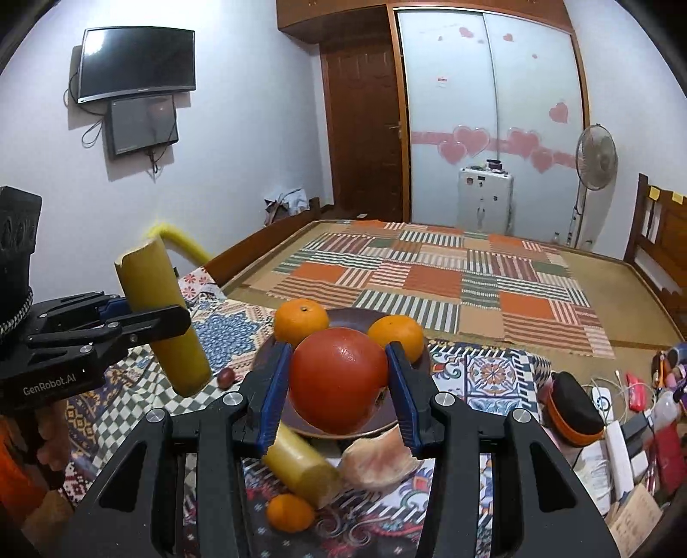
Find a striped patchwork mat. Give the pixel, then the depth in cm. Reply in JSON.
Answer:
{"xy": [430, 275], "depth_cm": 83.6}

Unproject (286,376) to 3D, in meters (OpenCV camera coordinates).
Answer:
(-0.020, 0.037, 0.104)

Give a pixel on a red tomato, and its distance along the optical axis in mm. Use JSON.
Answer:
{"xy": [339, 378], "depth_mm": 99}

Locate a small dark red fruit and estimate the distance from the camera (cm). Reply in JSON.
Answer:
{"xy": [226, 377], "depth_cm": 27.8}

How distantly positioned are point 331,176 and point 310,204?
5.088 feet

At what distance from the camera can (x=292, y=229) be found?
1.273 meters

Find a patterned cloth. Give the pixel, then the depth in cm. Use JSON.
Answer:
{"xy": [494, 374], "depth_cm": 25.6}

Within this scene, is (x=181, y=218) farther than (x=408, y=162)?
No

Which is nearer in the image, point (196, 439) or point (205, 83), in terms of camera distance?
point (196, 439)

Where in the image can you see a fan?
[595, 159]

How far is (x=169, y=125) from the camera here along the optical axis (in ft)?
3.224

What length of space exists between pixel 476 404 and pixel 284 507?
0.675ft

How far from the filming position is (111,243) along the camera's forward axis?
35.68 inches

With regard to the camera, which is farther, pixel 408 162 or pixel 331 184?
pixel 331 184

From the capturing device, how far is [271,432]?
0.075m

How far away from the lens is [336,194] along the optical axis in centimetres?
287.3

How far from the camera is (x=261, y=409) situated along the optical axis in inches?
2.91

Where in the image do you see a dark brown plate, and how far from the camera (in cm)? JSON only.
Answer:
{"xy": [344, 318], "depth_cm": 35.3}

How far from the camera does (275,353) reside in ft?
0.347

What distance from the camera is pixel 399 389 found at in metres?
0.088

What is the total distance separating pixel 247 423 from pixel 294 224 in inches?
49.92

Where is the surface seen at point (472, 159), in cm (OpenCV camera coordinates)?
(103.1, -93.9, 164.2)

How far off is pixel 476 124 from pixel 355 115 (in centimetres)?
130.2
